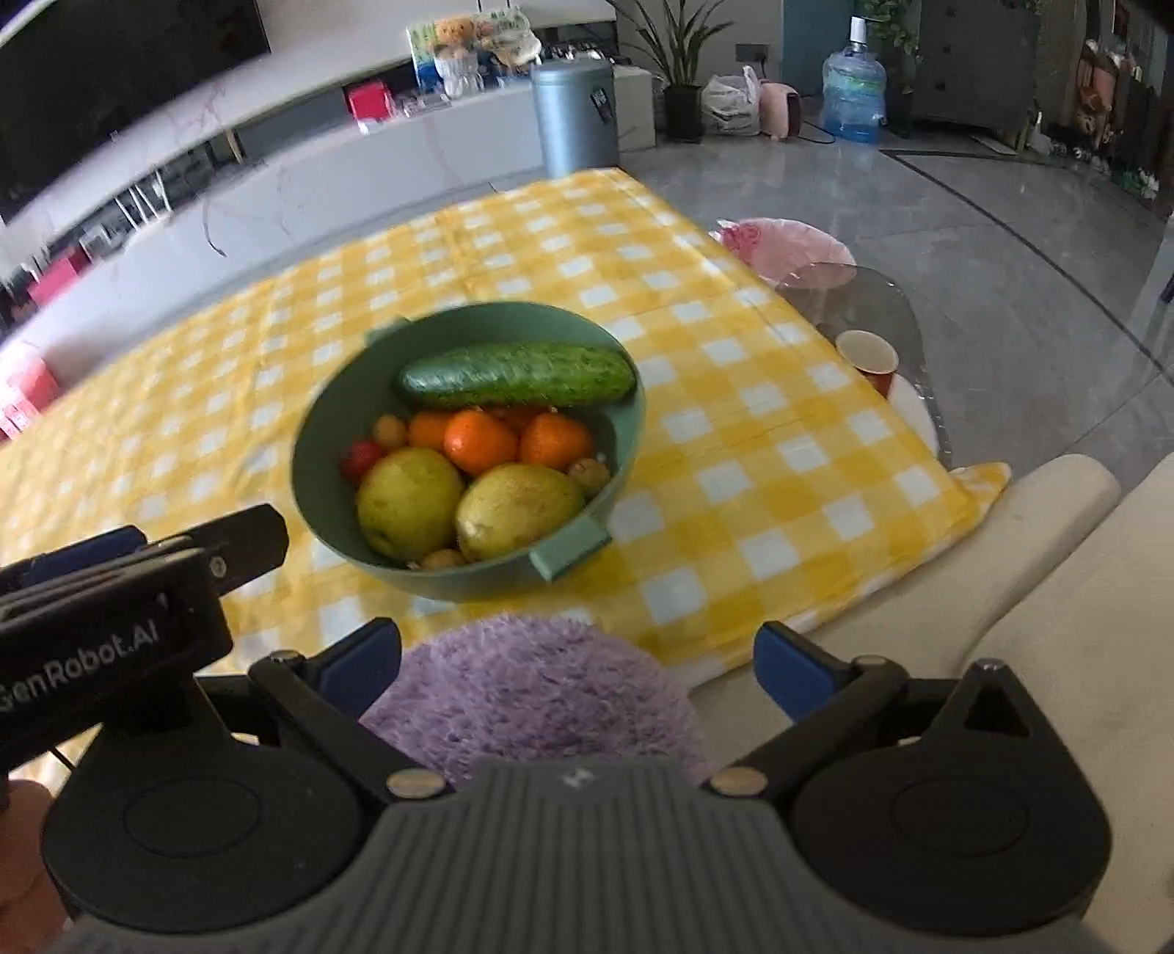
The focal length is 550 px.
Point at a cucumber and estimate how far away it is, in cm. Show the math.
Location: (517, 376)
Edge pixels: (517, 343), (517, 405)
Size in pixels = 405 - 343 = 62 px
Actual size ≈ 3.5 cm
Distance from the camera = focal length · actual size / size in pixels = 550 · 3.5 / 62 = 31.0 cm
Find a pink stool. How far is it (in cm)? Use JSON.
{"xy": [778, 243], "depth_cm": 85.5}
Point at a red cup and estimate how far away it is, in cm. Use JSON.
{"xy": [870, 358], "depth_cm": 58.1}
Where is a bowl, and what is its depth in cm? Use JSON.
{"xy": [323, 468], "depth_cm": 29.7}
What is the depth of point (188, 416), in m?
0.44
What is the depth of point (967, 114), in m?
1.76
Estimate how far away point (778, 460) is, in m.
0.34
